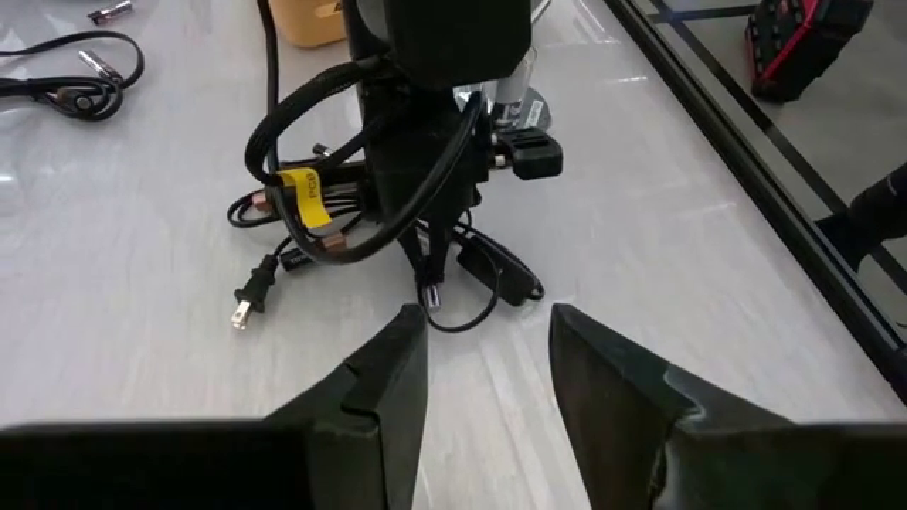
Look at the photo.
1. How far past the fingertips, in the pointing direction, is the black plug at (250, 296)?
Around 191 millimeters forward.
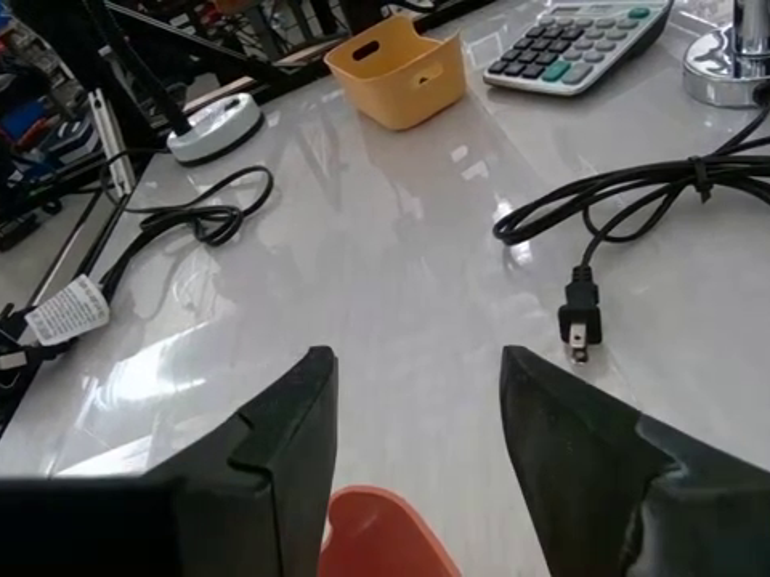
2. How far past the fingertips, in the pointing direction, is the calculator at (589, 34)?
Around 403 millimeters forward.
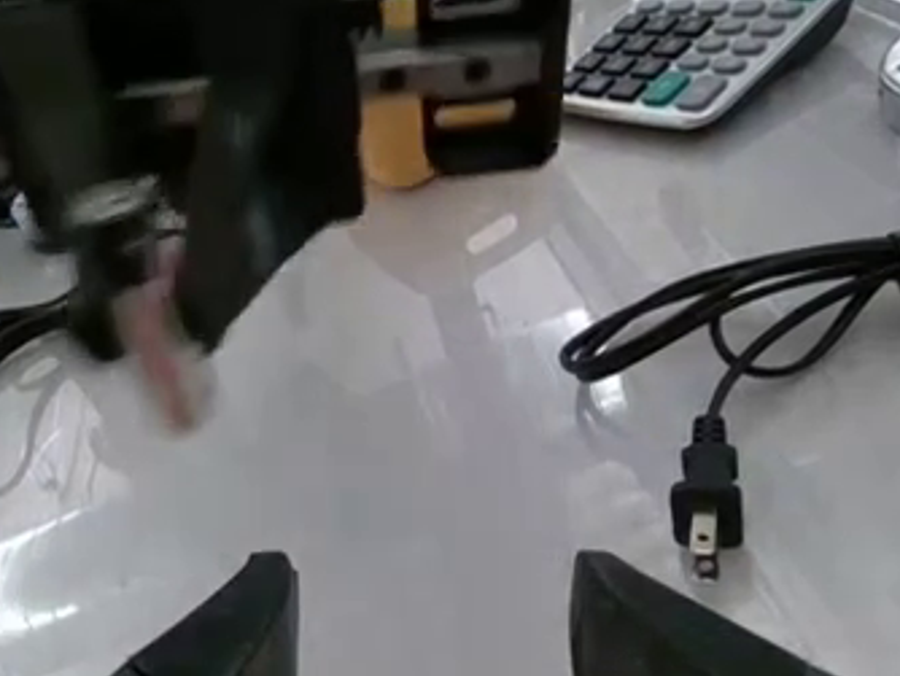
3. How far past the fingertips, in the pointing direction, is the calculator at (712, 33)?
Around 401 millimeters forward.
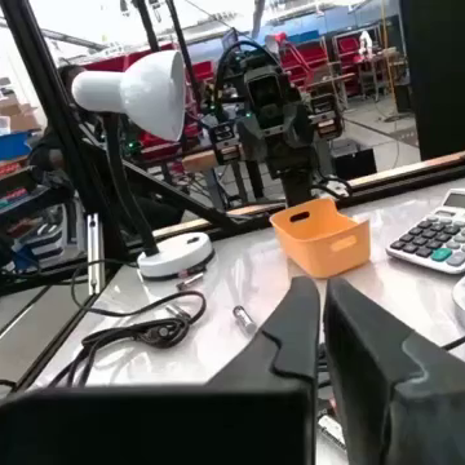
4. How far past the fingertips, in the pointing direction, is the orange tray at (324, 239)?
Around 377 millimeters forward.
